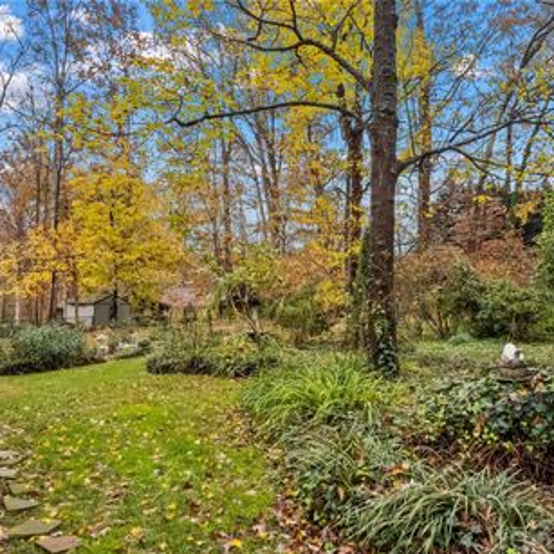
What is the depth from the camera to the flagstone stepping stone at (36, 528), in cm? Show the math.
Edge pixels: (8, 531), (59, 524)
Real size parallel to the image plane ≈ 34.9 cm
Apparent size = √((59 − 8)² + (531 − 524)²) = 51 px
Focal length ≈ 490 px
Distance from the camera = focal length × real size / apparent size = 490 × 34.9 / 51 = 335.3 cm
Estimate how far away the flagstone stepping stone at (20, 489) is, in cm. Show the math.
Edge pixels: (7, 487), (36, 491)
Real size parallel to the image plane ≈ 23.4 cm
Apparent size = √((36 − 7)² + (491 − 487)²) = 29 px
Distance from the camera = focal length × real size / apparent size = 490 × 23.4 / 29 = 395.4 cm
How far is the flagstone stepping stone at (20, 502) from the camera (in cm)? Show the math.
Edge pixels: (2, 499), (38, 504)
Real size parallel to the image plane ≈ 27.1 cm
Apparent size = √((38 − 2)² + (504 − 499)²) = 36 px
Distance from the camera = focal length × real size / apparent size = 490 × 27.1 / 36 = 368.9 cm
